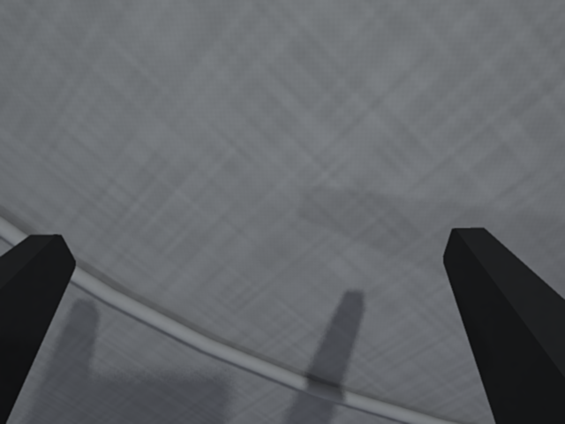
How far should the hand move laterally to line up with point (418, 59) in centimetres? right: 4 centimetres
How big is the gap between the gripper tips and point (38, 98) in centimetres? 9 centimetres
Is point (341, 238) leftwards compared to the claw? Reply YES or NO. NO
